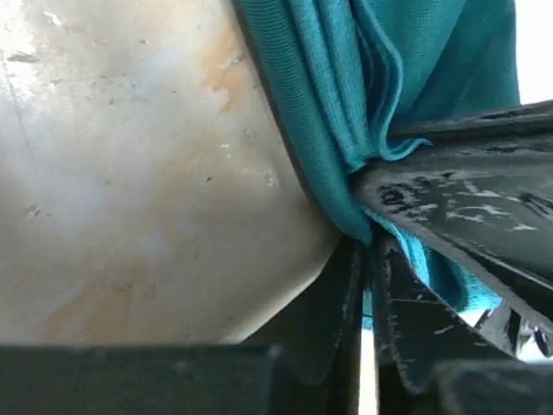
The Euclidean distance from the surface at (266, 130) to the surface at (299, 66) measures 15 mm.
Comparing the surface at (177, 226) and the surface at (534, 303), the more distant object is the surface at (534, 303).
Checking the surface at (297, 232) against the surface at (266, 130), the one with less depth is the surface at (266, 130).
